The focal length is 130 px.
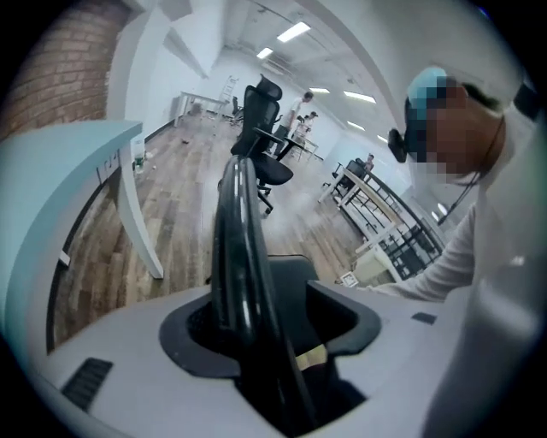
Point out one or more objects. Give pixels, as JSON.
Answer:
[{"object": "black office chair", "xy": [261, 128]}]

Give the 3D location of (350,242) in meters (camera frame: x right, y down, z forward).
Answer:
(1.238, 0.379, 1.874)

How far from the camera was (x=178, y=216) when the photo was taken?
0.89 m

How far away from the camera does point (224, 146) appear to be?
2262 mm

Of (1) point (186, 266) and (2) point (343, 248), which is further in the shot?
(2) point (343, 248)

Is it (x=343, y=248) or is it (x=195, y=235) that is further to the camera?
(x=343, y=248)

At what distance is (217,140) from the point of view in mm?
2372

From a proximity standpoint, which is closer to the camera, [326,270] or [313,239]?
[326,270]

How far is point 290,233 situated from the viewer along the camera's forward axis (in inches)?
54.32

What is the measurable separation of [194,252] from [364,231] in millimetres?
2836

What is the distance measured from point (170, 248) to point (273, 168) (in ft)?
3.41

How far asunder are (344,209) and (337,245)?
1415 millimetres

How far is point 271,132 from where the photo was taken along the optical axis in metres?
1.25

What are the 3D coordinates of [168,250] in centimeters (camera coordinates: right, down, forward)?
(-67.8, 20.4, 69.3)

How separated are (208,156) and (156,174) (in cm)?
87.7

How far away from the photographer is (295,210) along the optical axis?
5.868 ft

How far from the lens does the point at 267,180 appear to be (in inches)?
39.47

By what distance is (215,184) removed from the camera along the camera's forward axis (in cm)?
135.9
